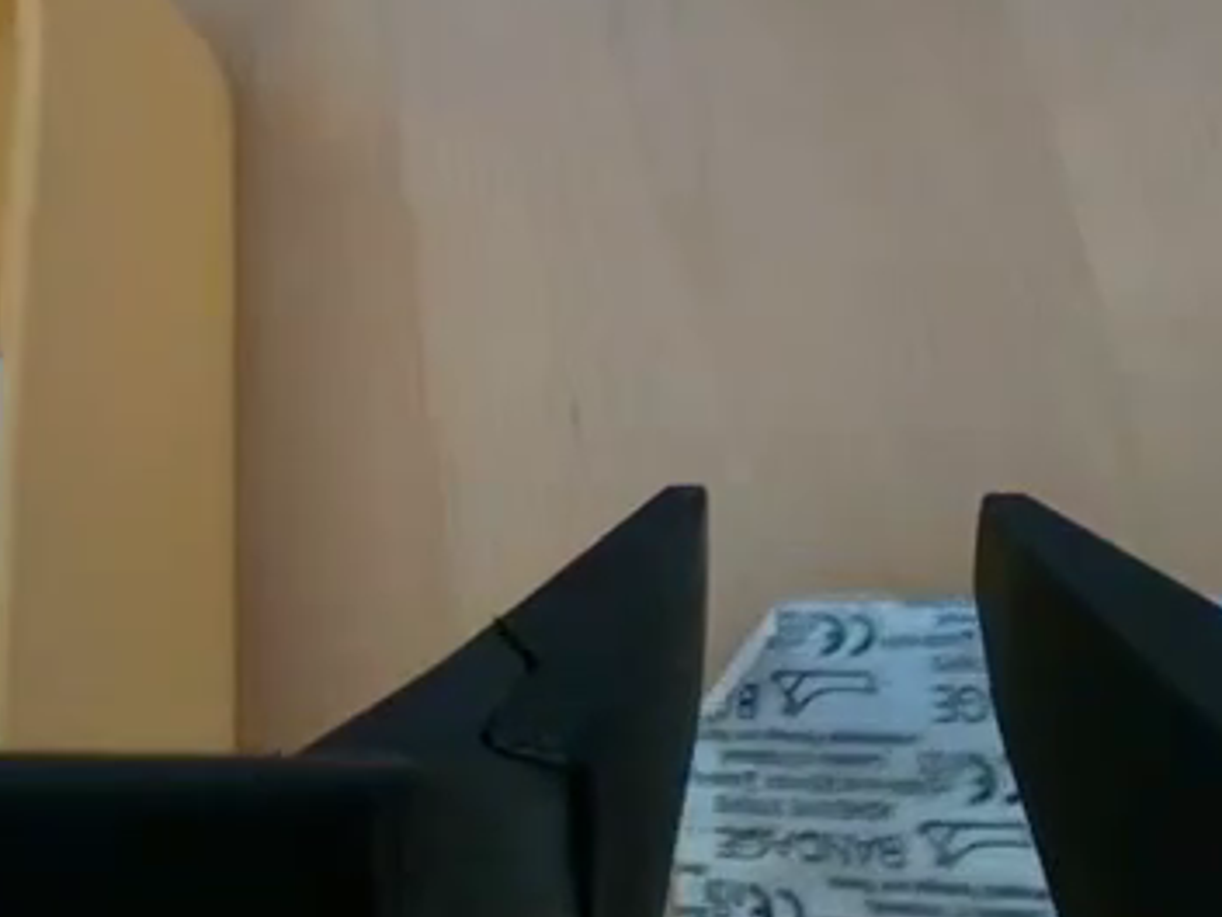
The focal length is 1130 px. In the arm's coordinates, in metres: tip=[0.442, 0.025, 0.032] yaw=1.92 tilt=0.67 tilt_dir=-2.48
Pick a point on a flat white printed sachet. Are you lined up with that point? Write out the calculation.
Flat white printed sachet: pixel (838, 724)
Where the gripper would land if lowered straight down: (882, 564)
Gap right in the image ≈ -0.006 m
Gap up in the image ≈ -0.019 m
Image right, in the arm's axes = (cos(yaw), sin(yaw)) = (cos(1.92), sin(1.92)) = (-0.342, 0.940)
Image up, in the arm's axes = (-sin(yaw), cos(yaw)) = (-0.940, -0.342)
Move = gap right × image right + gap up × image up = -0.006 × (-0.342, 0.940) + (-0.019) × (-0.940, -0.342) = (0.020, 0.001) m
Goal = tip + move = (0.442, 0.025) + (0.020, 0.001) = (0.462, 0.026) m
Length of the move = √(0.020² + 0.001²) = 0.02002 m
Lined up (within 0.02 m)? 0.02002 ≥ 0.02, so no
